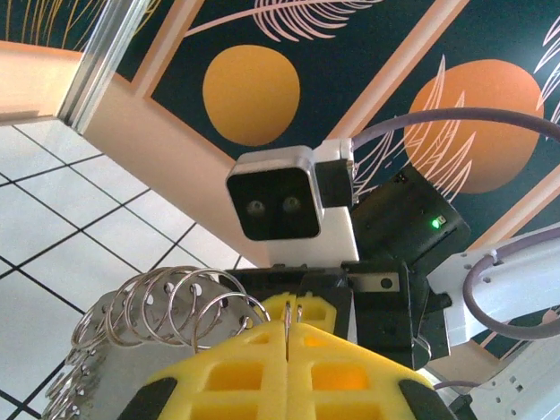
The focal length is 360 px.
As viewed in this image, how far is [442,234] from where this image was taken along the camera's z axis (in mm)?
243

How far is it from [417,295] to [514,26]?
1.759ft

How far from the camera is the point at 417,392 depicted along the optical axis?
0.06m

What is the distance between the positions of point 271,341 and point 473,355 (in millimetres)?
843

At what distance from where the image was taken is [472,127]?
2.014 ft

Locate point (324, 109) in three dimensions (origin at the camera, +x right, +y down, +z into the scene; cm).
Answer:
(8.0, -17.9, 63.4)

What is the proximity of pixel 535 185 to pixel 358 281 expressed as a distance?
0.62 m

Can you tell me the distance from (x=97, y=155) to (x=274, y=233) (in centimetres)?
52.9

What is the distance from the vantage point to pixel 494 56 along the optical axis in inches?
22.59

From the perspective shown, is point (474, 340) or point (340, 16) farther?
point (474, 340)

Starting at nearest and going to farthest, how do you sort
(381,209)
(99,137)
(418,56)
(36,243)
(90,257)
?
(381,209) → (36,243) → (90,257) → (418,56) → (99,137)

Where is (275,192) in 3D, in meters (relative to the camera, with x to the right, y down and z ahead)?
(-0.002, -0.008, 0.173)

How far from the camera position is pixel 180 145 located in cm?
68.5

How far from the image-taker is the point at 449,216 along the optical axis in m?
0.24

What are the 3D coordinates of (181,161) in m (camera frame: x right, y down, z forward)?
(-0.193, -0.095, 0.695)

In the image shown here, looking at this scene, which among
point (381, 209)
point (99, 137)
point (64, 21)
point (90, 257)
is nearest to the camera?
point (381, 209)

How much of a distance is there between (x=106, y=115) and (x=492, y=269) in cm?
68.7

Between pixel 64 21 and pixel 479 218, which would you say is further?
pixel 479 218

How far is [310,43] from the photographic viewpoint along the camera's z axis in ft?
1.97

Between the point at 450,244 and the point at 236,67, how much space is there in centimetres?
50.8

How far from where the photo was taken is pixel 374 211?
255 millimetres

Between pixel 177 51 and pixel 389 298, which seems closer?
pixel 389 298

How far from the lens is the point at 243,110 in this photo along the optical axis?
0.65m
